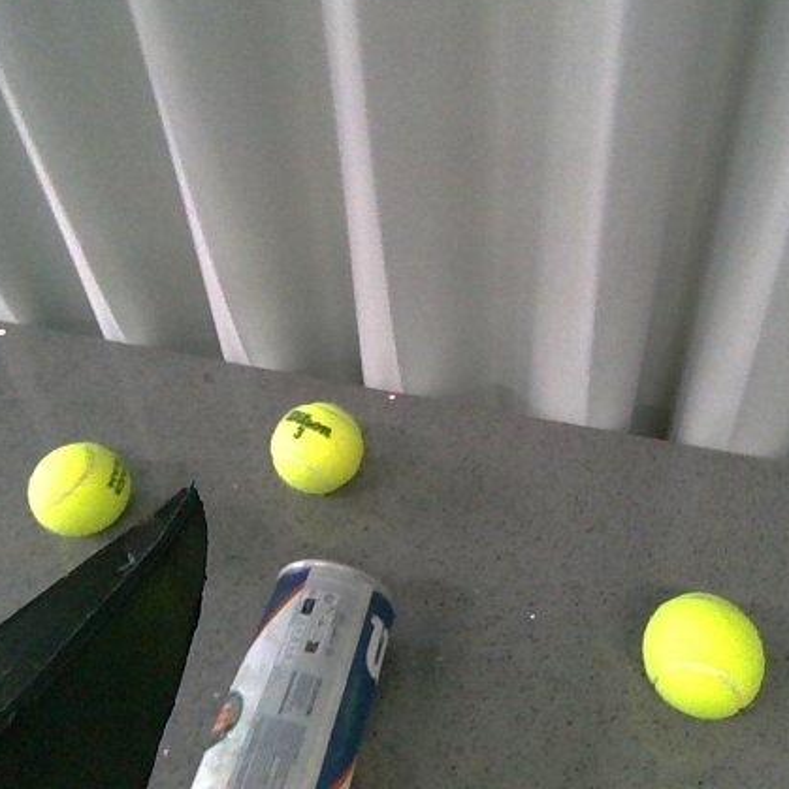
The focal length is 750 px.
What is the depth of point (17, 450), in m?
0.627
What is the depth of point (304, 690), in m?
0.382
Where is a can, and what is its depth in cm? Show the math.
Position in the image: (302, 693)
Endpoints: (241, 667), (370, 710)
Size in pixels = √((370 − 241)² + (710 − 667)²) = 136 px
Physical size ≈ 7.2 cm
Depth = focal length × physical size ÷ size in pixels = 750 × 7.2 ÷ 136 = 39.7 cm
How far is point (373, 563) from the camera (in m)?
0.528
